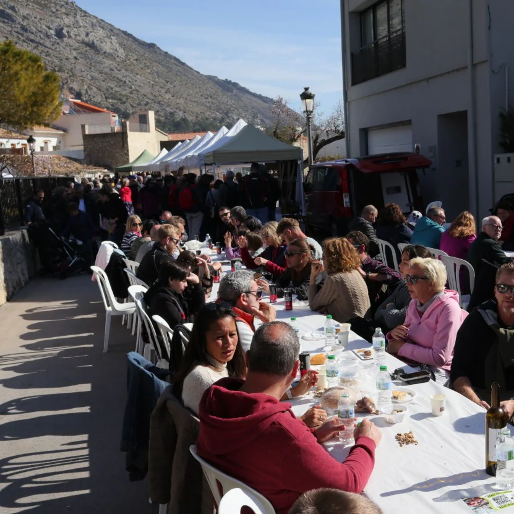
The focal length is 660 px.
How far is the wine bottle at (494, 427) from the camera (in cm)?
263.5
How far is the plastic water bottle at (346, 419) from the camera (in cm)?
307.2
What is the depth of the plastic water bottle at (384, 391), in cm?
341.8
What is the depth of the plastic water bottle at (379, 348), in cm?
449.6
